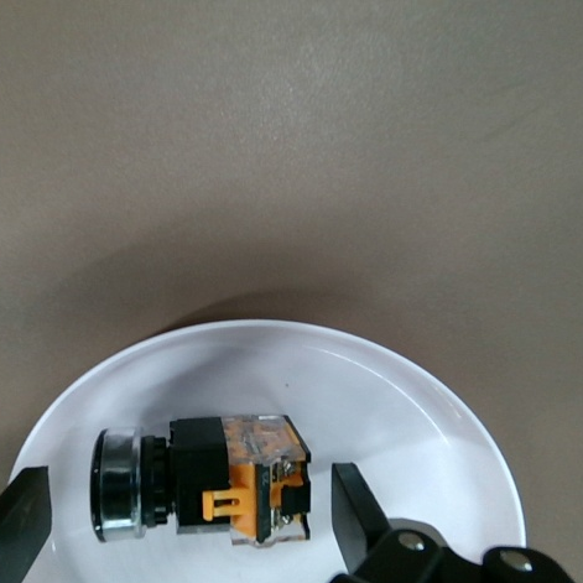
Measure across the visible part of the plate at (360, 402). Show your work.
Real span ~ 17.0 cm
Edge pixels: (17, 457), (501, 457)
Apparent span = 501 - 17 = 484 px
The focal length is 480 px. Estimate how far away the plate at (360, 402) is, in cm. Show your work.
Depth = focal length * real span / apparent span = 480 * 17.0 / 484 = 16.9 cm
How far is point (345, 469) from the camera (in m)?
0.14
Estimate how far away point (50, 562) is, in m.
0.19
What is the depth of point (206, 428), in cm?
16.7
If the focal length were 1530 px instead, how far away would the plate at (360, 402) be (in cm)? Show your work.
Depth = focal length * real span / apparent span = 1530 * 17.0 / 484 = 53.7 cm
